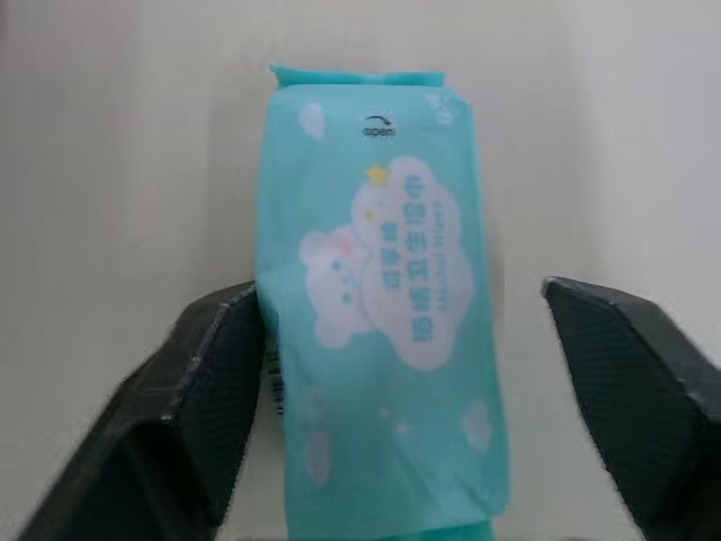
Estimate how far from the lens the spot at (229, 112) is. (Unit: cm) roughly 10.7 centimetres
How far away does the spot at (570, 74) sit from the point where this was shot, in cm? roughly 12.8 centimetres
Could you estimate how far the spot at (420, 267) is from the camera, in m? roughly 0.088 metres
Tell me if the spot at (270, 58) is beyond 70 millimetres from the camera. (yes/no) yes
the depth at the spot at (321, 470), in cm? roughly 7.6 centimetres
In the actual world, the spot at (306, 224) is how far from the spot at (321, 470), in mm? roughly 46 millimetres
